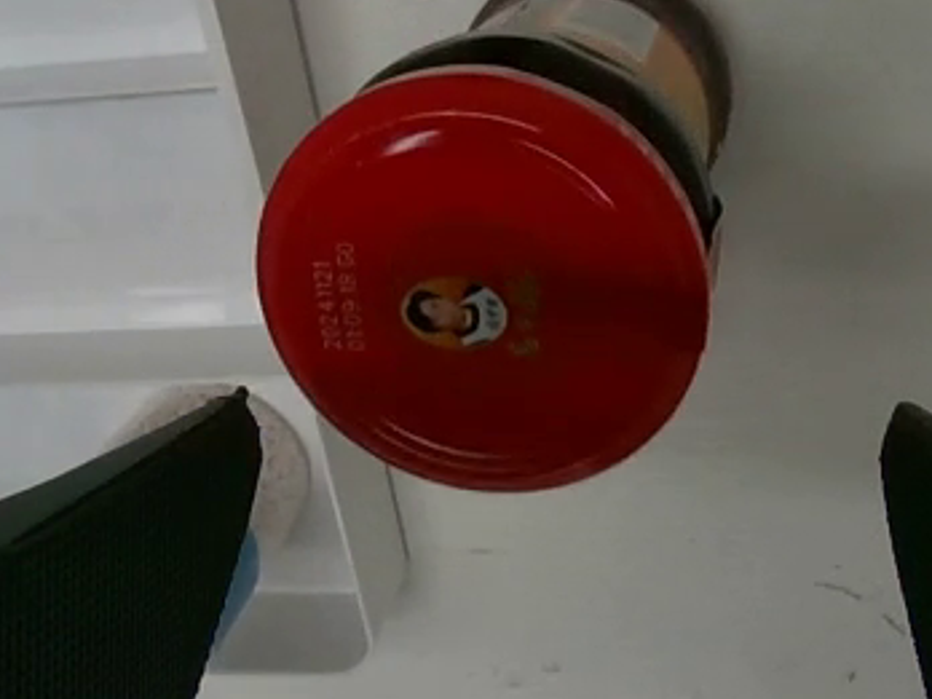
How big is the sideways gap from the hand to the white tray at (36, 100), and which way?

left 152 millimeters

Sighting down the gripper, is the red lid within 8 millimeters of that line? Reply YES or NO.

NO

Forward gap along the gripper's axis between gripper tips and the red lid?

14 millimeters

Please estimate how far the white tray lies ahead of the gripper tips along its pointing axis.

140 millimeters

